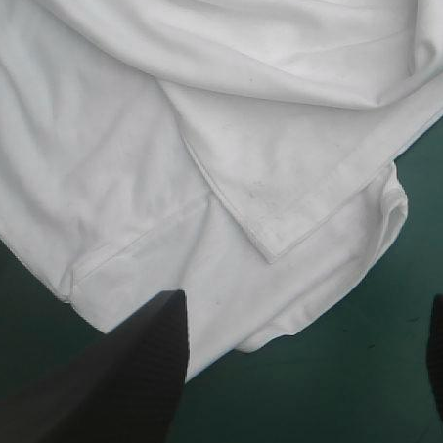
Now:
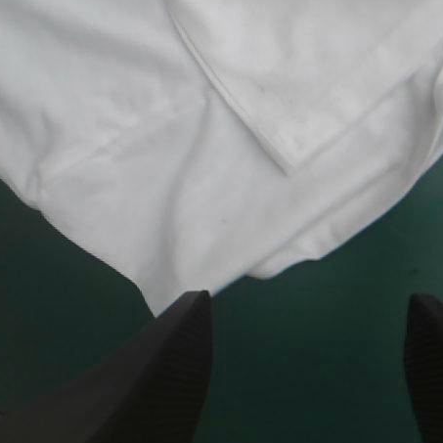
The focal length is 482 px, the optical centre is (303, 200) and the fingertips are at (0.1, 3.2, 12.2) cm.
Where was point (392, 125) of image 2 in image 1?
[351, 225]
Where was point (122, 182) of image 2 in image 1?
[140, 275]
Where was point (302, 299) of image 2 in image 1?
[280, 370]
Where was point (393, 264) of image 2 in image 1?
[355, 339]
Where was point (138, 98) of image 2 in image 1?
[155, 206]
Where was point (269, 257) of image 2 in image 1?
[254, 333]
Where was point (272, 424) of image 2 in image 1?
out of view
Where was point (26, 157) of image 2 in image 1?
[62, 260]
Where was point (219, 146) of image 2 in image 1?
[216, 240]
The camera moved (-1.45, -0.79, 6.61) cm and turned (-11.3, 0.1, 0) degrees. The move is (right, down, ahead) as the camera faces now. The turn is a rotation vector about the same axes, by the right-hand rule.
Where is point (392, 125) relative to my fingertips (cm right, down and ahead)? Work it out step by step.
Match in image 1: (351, 225)
Lens distortion: small
Without the rotation = (351, 225) rotated by (11.3, -0.1, 0) degrees = (351, 129)
Shift in x = 351 − 392 = -41 px
Pixels from centre = 351 − 303 = 48 px
Depth = (focal length × move right − pixels from centre × move ahead) ÷ shift = (482 × (-1.45) − 48 × 6.61) ÷ (-41) = (-698.9 − 317.28) ÷ (-41) = -1016.18 ÷ (-41) = 24.8 cm
Right of the camera = (x − centre x) × depth ÷ focal length = (392 − 303) × 24.8 ÷ 482 = 4.6 cm
Down from the camera = (y − centre y) × depth ÷ focal length = (125 − 200) × 24.8 ÷ 482 = -3.9 cm
From the fingertips = (right, down, depth) − fingertips = (4.6, -3.9, 24.8) − (0.1, 3.2, 12.2) = (4.5, -7.1, 12.6) cm
Between the fingers? no
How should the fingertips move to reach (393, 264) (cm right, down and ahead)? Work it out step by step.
Match in image 1: (355, 339)
Lens distortion: small
Without the rotation = (355, 339) rotated by (11.3, -0.1, 0) degrees = (352, 240)
Shift in x = 352 − 393 = -41 px
Pixels from centre = 352 − 303 = 49 px
Depth = (focal length × move right − pixels from centre × move ahead) ÷ shift = (482 × (-1.45) − 49 × 6.61) ÷ (-41) = (-698.9 − 323.89) ÷ (-41) = -1022.79 ÷ (-41) = 24.9 cm
Right of the camera = (x − centre x) × depth ÷ focal length = (393 − 303) × 24.9 ÷ 482 = 4.6 cm
Down from the camera = (y − centre y) × depth ÷ focal length = (264 − 200) × 24.9 ÷ 482 = 3.3 cm
From the fingertips = (right, down, depth) − fingertips = (4.6, 3.3, 24.9) − (0.1, 3.2, 12.2) = (4.5, 0.1, 12.7) cm
Between the fingers? no
